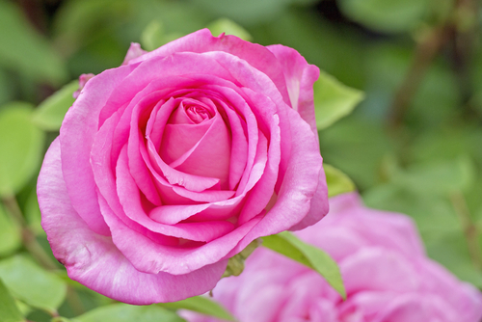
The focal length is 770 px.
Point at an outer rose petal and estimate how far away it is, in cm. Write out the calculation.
Position in the image: (103, 253)
Edge pixels: (38, 193), (180, 299)
Apparent size = sqrt((180 - 38)^2 + (299 - 193)^2) = 177 px
Real size ≈ 5.0 cm
Depth = focal length * real size / apparent size = 770 * 5.0 / 177 = 21.8 cm
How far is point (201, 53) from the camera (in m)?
0.229
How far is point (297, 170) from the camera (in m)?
0.217
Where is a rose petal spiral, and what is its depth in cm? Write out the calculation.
Position in the image: (182, 166)
Edge pixels: (55, 255), (318, 70)
Apparent size = sqrt((318 - 55)^2 + (255 - 70)^2) = 322 px
Real size ≈ 9.3 cm
Depth = focal length * real size / apparent size = 770 * 9.3 / 322 = 22.2 cm
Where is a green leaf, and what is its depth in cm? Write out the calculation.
Position in the image: (307, 257)
Edge pixels: (266, 236), (345, 291)
Apparent size = sqrt((345 - 266)^2 + (291 - 236)^2) = 96 px
Real size ≈ 3.1 cm
Depth = focal length * real size / apparent size = 770 * 3.1 / 96 = 24.9 cm
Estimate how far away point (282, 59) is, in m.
0.234
